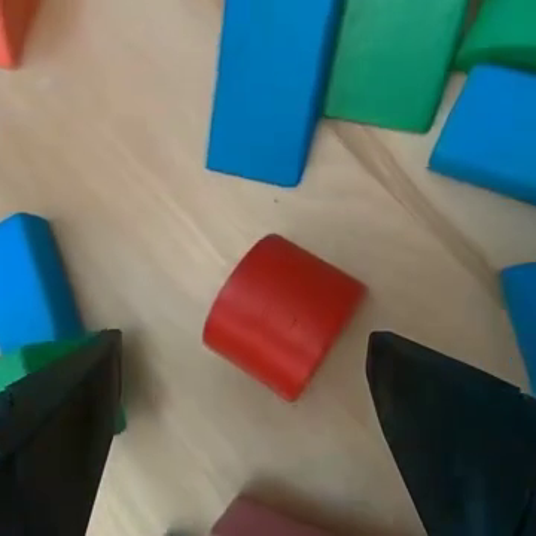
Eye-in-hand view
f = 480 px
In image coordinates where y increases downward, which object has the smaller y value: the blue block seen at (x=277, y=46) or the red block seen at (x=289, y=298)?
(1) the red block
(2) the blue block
2
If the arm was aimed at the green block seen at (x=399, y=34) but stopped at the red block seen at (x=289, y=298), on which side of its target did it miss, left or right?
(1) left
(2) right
1
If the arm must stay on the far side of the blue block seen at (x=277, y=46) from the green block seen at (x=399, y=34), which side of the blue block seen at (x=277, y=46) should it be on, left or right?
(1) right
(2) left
2
